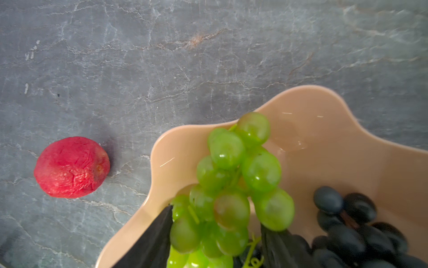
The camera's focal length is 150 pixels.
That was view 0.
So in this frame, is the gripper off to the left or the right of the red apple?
Right
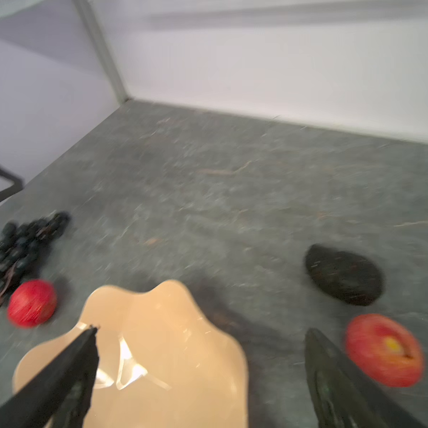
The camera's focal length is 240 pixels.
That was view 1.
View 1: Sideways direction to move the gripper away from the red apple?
Left
